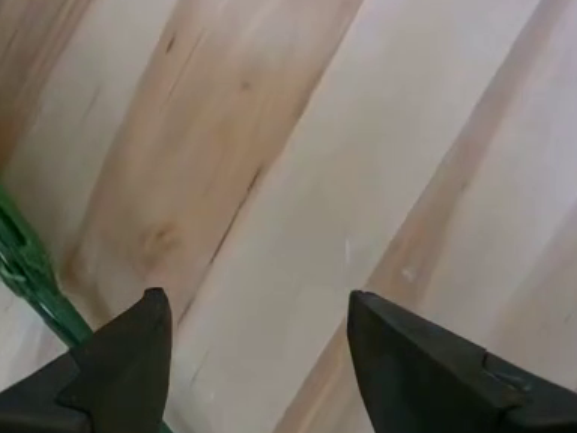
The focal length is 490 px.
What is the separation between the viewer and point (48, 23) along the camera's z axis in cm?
11.6

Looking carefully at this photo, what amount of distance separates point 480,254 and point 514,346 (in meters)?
0.04

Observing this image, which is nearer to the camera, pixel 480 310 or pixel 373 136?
pixel 373 136

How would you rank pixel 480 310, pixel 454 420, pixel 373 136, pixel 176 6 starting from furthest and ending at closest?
pixel 480 310
pixel 373 136
pixel 176 6
pixel 454 420

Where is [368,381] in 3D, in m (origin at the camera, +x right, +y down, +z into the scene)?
(0.015, 0.032, 0.097)

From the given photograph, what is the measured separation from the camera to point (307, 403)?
16.4 cm

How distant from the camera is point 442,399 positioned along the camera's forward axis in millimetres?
73

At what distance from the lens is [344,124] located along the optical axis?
140mm

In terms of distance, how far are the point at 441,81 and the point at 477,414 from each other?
0.331ft

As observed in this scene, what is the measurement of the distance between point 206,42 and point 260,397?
111 millimetres

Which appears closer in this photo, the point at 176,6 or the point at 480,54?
the point at 176,6

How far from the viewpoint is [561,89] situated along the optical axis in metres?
0.15

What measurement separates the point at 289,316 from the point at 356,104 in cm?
6.6

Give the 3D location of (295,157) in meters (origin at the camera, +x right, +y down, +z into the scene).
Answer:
(0.001, -0.017, 0.139)

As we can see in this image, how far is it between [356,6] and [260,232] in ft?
0.22

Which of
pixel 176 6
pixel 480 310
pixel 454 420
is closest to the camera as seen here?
pixel 454 420

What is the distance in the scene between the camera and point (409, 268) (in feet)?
0.52

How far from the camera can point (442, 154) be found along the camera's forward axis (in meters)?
0.15

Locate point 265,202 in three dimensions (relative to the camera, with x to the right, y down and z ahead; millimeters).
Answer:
(-7, -4, 141)

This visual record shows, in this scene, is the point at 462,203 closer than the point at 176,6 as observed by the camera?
No

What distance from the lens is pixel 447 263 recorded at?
160 mm

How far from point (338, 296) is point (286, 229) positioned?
2.8cm

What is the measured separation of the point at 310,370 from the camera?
0.526 ft
